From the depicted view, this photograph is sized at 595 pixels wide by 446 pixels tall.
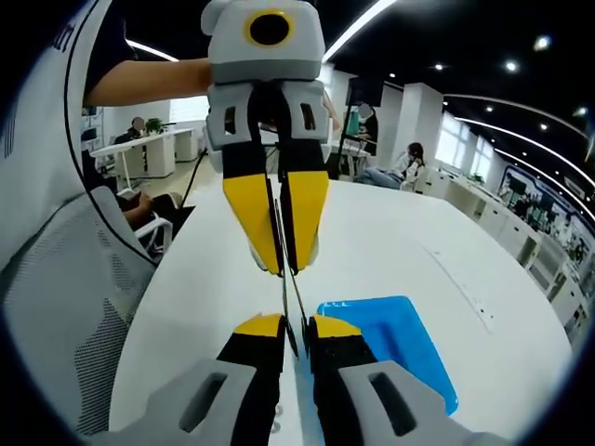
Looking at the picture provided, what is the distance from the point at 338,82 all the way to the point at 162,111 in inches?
162.44

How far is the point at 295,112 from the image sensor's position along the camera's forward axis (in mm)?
106

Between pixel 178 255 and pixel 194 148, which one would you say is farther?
pixel 194 148

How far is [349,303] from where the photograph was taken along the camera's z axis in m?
0.20

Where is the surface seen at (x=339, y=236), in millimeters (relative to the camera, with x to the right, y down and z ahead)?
(89, 20, 424)

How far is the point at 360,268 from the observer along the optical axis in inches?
13.18

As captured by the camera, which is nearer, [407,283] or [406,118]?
[407,283]

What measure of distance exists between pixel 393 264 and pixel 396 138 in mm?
4464

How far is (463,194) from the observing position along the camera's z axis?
220.0cm

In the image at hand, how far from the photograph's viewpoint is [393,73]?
291.2cm

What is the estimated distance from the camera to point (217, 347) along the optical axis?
6.97 inches

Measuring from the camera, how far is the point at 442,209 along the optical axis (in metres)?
0.75

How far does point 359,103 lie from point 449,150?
13.630ft

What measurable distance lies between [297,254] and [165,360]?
206mm

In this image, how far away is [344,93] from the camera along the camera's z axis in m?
3.56

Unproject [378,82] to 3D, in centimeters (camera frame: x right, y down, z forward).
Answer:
(74.2, -135.1, 134.6)

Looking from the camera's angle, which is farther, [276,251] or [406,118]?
[406,118]
